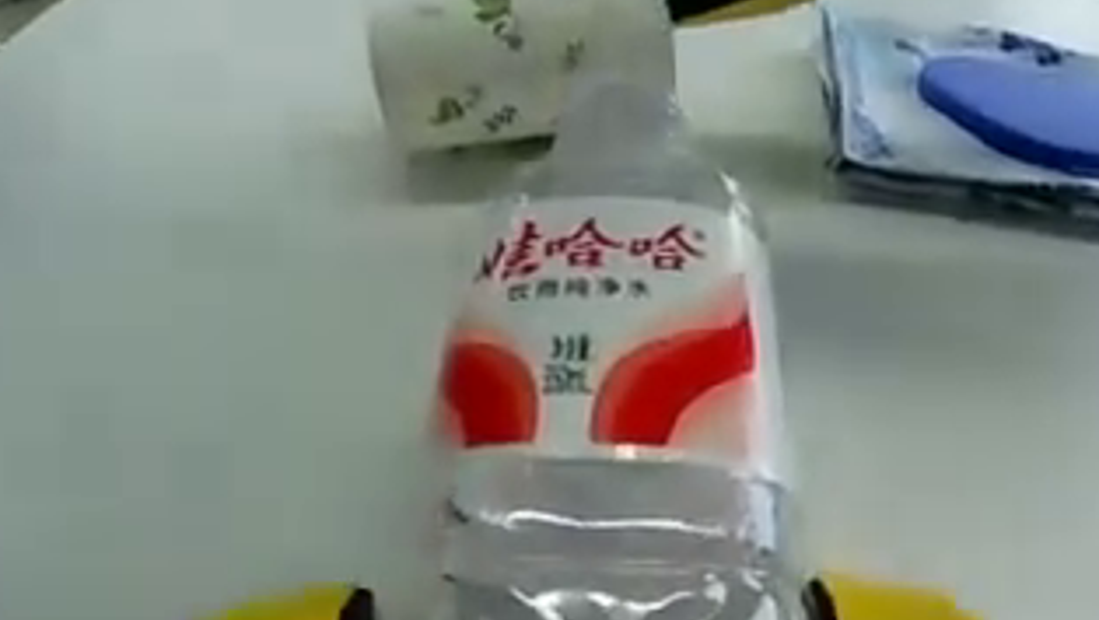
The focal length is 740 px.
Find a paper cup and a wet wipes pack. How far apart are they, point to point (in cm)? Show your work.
Paper cup: at (512, 47), depth ≈ 19.0 cm
Wet wipes pack: at (1058, 117), depth ≈ 22.7 cm
Gap in the image plane ≈ 19.3 cm
Depth gap = 22.7 - 19.0 = 3.7 cm
Total distance = sqrt(gap in the image plane^2 + depth gap^2) = sqrt(19.3^2 + 3.7^2) = 19.7 cm
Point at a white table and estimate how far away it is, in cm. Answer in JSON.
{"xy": [75, 313], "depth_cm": 18.0}
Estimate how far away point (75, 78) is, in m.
0.303
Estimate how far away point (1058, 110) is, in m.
0.232
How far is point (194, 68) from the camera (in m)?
0.295
